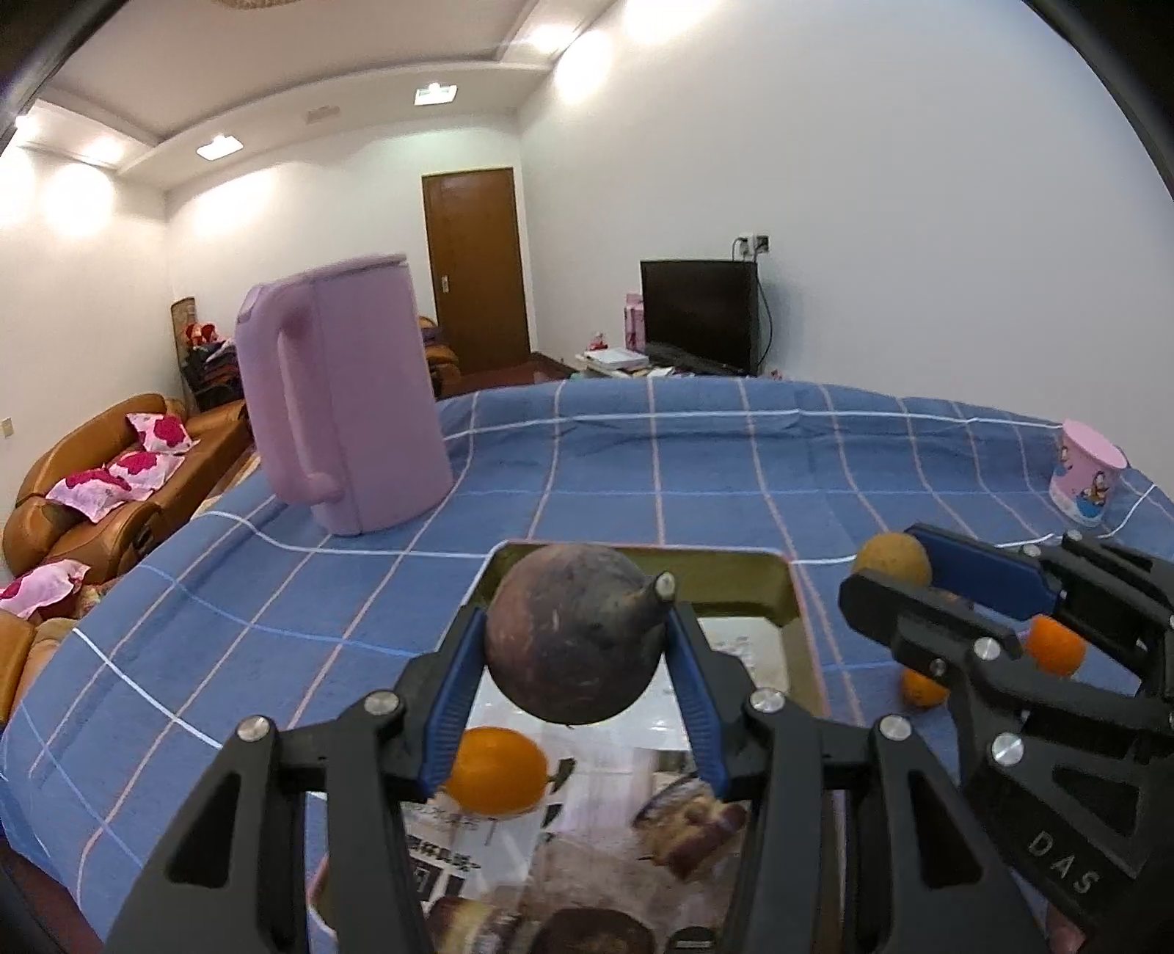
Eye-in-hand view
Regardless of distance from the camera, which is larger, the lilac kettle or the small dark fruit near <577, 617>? The lilac kettle
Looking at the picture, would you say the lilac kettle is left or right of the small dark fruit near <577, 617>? Left
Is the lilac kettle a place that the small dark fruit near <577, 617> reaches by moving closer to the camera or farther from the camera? Farther
